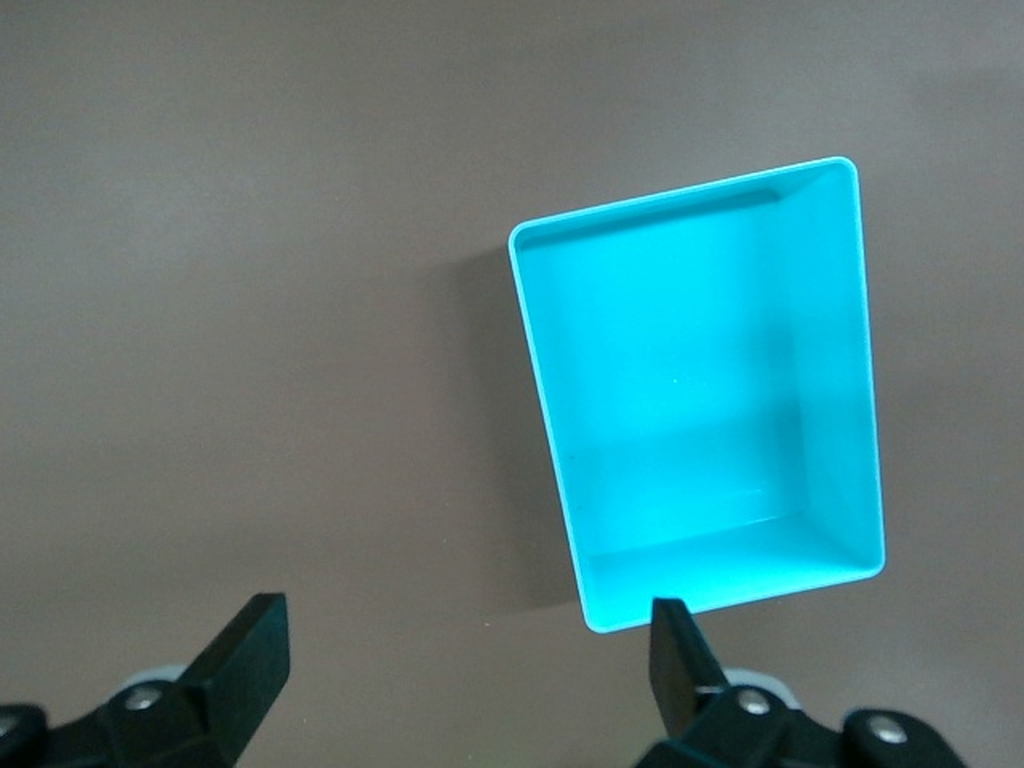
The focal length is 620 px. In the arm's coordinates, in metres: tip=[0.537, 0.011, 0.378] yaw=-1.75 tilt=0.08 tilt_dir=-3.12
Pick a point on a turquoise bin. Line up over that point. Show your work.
Turquoise bin: pixel (695, 319)
Spot straight below the gripper: (491, 369)
Gap right in the picture ≈ 0.176 m
Gap up in the picture ≈ 0.041 m
Picture right, in the arm's axes = (cos(yaw), sin(yaw)) = (cos(-1.75), sin(-1.75)) = (-0.178, -0.984)
Picture up, in the arm's axes = (-sin(yaw), cos(yaw)) = (0.984, -0.178)
Move = gap right × picture right + gap up × picture up = 0.176 × (-0.178, -0.984) + 0.041 × (0.984, -0.178) = (0.009, -0.180) m
Goal = tip + move = (0.537, 0.011) + (0.009, -0.180) = (0.546, -0.169) m
Distance to move = √(0.009² + (-0.180)²) = 0.180 m
Lined up before moving (within 0.02 m)? 0.180 ≥ 0.02, so no
